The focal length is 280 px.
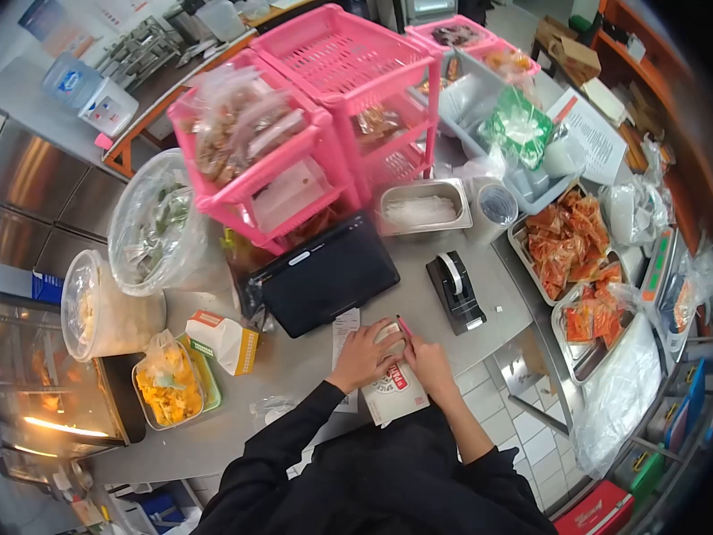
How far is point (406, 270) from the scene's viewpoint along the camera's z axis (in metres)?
0.581

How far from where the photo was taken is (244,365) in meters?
0.503

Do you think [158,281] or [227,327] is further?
[227,327]

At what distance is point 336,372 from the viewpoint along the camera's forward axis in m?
0.456

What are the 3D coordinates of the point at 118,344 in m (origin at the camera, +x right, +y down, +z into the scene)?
(-0.586, 0.191, 0.471)

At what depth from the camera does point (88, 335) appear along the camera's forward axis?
42.2 centimetres

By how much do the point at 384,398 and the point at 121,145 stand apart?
1.676 m

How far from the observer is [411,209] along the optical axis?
20.72 inches

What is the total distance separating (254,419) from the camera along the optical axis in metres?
0.491

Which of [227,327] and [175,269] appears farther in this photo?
[227,327]

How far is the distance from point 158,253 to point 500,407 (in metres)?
1.524

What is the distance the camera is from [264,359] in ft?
1.921

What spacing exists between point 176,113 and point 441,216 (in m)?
0.525

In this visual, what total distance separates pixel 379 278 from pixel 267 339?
29.5cm

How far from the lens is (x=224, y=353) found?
55.3cm

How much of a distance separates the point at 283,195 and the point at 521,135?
0.526 metres

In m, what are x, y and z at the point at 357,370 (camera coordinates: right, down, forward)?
(0.004, 0.177, 0.454)

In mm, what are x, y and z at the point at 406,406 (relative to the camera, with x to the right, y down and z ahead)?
(98, 252, 454)

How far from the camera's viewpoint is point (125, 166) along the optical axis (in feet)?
3.491

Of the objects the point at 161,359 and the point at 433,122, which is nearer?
the point at 433,122

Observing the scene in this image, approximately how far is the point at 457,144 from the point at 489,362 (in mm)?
1008
